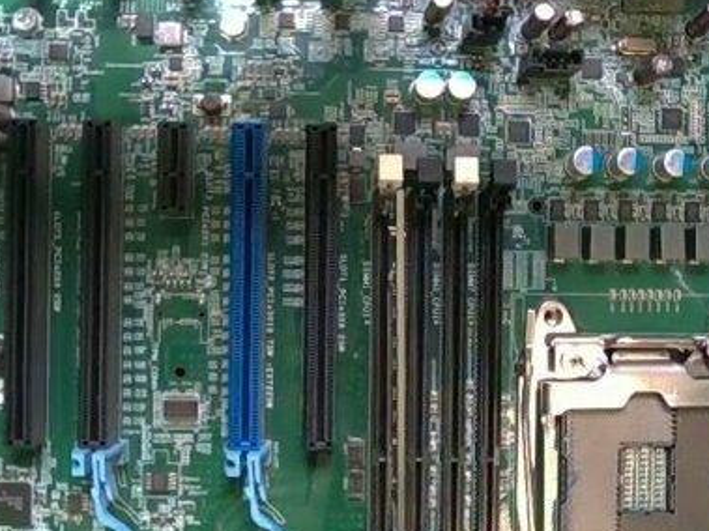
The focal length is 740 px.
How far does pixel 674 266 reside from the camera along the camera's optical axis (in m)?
0.219

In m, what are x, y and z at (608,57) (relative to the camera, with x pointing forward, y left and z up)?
(0.220, -0.075, 0.062)

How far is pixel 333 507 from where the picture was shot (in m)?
0.211

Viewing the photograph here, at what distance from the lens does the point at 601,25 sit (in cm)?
22.0

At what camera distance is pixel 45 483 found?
0.206 meters

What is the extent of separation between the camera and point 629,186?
219 millimetres

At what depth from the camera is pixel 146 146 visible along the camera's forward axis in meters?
0.211

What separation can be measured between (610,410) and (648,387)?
13mm

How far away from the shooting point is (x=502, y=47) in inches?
8.59

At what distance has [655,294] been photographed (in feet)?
0.715

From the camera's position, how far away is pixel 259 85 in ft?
0.701

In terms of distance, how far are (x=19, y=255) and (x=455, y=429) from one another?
0.132 meters

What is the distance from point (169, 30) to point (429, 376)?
0.407ft

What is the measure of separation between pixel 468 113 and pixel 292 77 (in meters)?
0.052

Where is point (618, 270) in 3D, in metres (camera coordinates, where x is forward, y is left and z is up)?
(0.218, -0.078, -0.001)

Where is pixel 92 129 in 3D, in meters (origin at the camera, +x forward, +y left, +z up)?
(0.202, 0.072, 0.037)

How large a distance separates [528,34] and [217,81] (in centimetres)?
9.1

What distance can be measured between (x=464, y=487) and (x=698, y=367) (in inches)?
3.05
